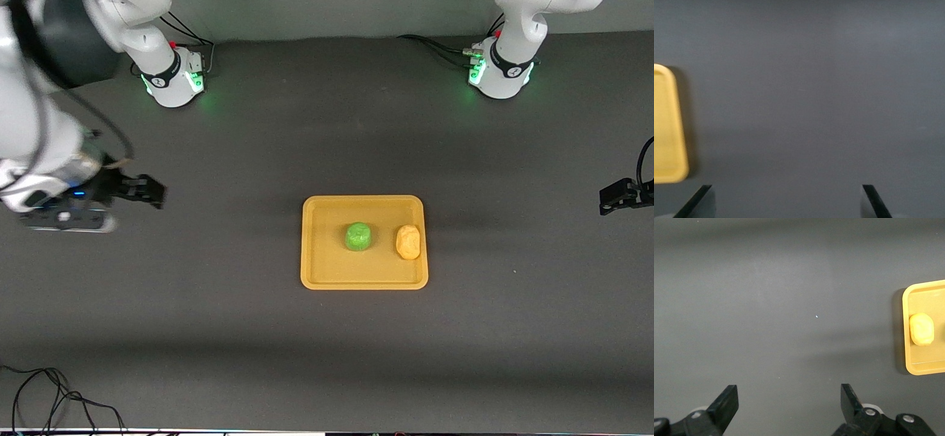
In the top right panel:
| lens-to-tray at (670,131) distance | 55.9 cm |
| the point at (756,5) distance from viewpoint | 50.9 cm |
| straight-line distance the tray at (670,131) to the point at (687,101) | 8.2 cm |
| distance from the point at (937,32) to the point at (753,26) | 39.0 cm |
